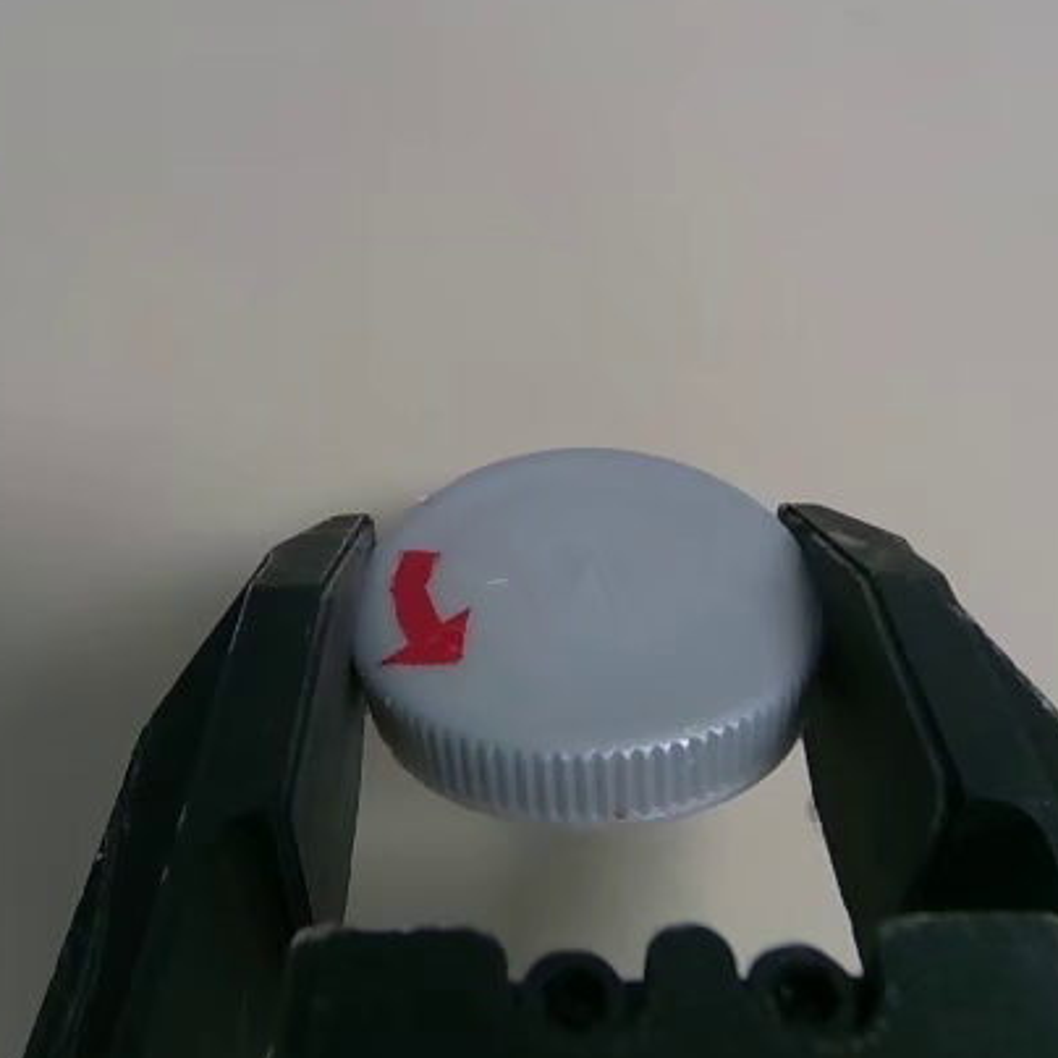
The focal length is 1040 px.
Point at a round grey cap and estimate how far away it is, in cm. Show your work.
Pixel: (587, 621)
Opposite edges: (354, 637), (818, 637)
Apparent size = 818 - 354 = 464 px
Real size ≈ 4.7 cm
Distance from the camera = focal length · real size / apparent size = 1040 · 4.7 / 464 = 10.5 cm
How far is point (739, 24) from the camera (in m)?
0.264
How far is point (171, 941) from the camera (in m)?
0.068
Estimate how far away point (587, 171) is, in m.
0.235
